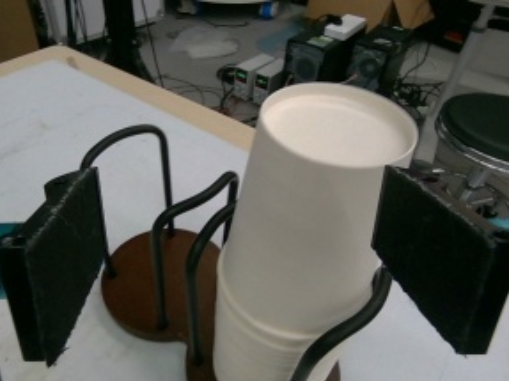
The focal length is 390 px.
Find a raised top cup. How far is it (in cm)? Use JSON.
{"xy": [316, 204], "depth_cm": 12.8}
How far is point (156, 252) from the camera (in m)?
0.224
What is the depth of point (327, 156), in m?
0.124
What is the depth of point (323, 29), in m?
1.580
